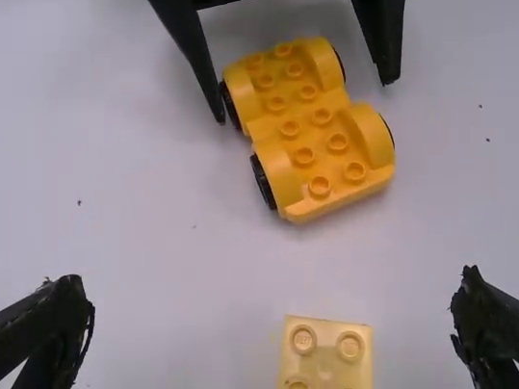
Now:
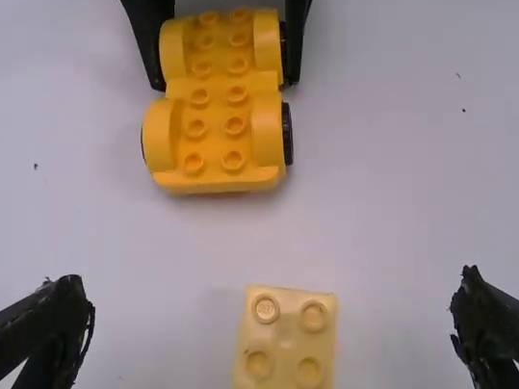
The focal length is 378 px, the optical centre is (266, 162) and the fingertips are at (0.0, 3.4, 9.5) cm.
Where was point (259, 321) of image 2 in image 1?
[297, 352]
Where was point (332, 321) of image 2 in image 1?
[369, 351]
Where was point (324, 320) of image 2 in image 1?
[360, 350]
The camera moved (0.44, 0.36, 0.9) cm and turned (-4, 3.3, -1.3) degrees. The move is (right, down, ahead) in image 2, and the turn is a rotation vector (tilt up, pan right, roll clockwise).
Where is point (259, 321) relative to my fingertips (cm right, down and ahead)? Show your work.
Match in image 1: (297, 352)
Lens distortion: small
With the camera's turn undone = (297, 352) rotated by (4, -3.3, 1.3) degrees = (271, 320)
Shift in x = 271 - 259 = 12 px
Pixels from centre = 271 - 266 = 5 px
Depth = (focal length × move right - pixels from centre × move ahead) / shift = (378 × 0.44 - 5 × 0.9) / 12 = (166.32 - 4.5) / 12 = 161.82 / 12 = 13.5 cm
Right of the camera = (x - centre x) × depth / focal length = (259 - 266) × 13.5 / 378 = -0.2 cm
Down from the camera = (y - centre y) × depth / focal length = (321 - 162) × 13.5 / 378 = 5.7 cm
Offset = (right, down, depth) - fingertips = (-0.2, 5.7, 13.5) - (0.0, 3.4, 9.5) = (-0.2, 2.3, 4.0) cm
Between the fingers? no
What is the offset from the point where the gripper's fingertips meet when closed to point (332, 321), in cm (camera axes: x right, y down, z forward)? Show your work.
Match in image 1: (369, 351)
Lens distortion: small
With the camera's turn undone = (369, 351) rotated by (4, -3.3, 1.3) degrees = (339, 319)
Shift in x = 339 - 332 = 7 px, too small to triangulate
Estimated depth ≈ 12.6 cm
Right of the camera = (x - centre x) × depth / focal length = (332 - 266) × 12.6 / 378 = 2.2 cm
Down from the camera = (y - centre y) × depth / focal length = (321 - 162) × 12.6 / 378 = 5.3 cm
Offset = (right, down, depth) - fingertips = (2.2, 5.3, 12.6) - (0.0, 3.4, 9.5) = (2.2, 1.9, 3.1) cm
Between the fingers? no
